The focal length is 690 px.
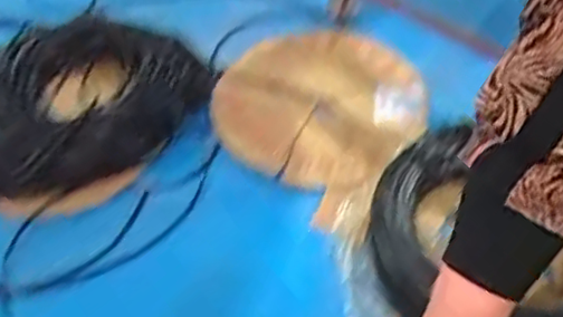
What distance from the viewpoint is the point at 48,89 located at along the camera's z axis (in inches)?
61.15

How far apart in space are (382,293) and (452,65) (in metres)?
0.68

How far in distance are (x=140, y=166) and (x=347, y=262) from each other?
0.47 metres

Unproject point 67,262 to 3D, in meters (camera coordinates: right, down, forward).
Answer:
(-0.399, 0.195, 1.272)

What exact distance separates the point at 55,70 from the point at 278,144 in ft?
1.80

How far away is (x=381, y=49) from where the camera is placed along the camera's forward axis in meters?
1.69

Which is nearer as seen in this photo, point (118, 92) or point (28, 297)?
point (28, 297)

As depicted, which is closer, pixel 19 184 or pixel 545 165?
pixel 545 165

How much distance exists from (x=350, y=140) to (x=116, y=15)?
2.278 ft

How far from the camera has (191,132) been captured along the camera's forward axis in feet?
4.78

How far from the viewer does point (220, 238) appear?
1395 millimetres

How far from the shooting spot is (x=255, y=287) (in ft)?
4.48

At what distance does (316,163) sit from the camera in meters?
1.42

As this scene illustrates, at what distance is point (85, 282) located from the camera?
1260 mm

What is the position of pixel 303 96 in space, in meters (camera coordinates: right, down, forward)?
(0.050, -0.144, 1.605)

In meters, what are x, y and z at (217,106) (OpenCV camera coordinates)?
(-0.141, -0.114, 1.513)

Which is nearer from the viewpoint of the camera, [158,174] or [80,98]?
[158,174]

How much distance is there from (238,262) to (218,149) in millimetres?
255

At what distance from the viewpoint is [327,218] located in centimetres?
133.3

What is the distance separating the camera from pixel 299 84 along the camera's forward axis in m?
1.62

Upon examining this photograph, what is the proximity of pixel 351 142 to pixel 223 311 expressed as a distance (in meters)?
0.45

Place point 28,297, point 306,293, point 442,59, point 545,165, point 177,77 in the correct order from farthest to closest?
1. point 442,59
2. point 177,77
3. point 306,293
4. point 28,297
5. point 545,165

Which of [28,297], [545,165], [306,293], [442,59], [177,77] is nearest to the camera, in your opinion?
[545,165]
